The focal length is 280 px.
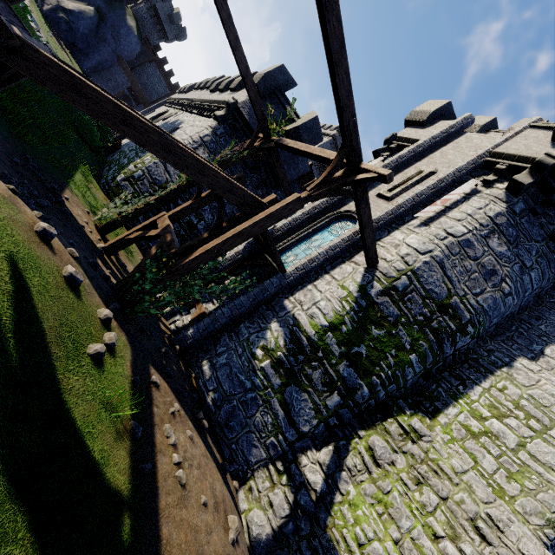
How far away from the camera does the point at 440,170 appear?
11.8 meters

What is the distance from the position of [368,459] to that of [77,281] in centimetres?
836

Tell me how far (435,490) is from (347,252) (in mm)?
7216

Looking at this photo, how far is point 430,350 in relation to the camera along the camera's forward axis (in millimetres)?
8703

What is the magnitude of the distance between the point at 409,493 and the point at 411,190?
10.4 m

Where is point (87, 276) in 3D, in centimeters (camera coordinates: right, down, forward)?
(-365, -2, 533)

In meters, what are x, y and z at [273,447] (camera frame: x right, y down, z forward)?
(-0.11, 4.92, 8.01)

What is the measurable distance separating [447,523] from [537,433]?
11.8ft

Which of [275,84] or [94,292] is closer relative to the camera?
[94,292]

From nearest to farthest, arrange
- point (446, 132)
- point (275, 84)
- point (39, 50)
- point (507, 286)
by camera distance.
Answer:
point (39, 50) < point (507, 286) < point (446, 132) < point (275, 84)

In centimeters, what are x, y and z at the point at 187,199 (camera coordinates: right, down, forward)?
(-481, -420, 1486)

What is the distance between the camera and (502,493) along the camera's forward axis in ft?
23.0

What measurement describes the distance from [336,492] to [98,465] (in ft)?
20.9

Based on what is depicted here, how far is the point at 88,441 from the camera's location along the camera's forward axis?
3617mm

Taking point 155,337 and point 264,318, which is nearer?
point 155,337

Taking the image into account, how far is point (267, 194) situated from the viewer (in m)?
17.1

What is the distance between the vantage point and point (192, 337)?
9242 millimetres

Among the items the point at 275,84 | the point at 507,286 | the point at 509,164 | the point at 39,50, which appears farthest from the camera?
the point at 275,84

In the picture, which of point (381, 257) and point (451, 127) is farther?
point (451, 127)

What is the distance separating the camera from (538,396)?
812cm

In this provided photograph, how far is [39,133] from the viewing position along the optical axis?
10.8 meters

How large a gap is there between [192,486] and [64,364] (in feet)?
10.3

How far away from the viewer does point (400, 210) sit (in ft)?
33.6
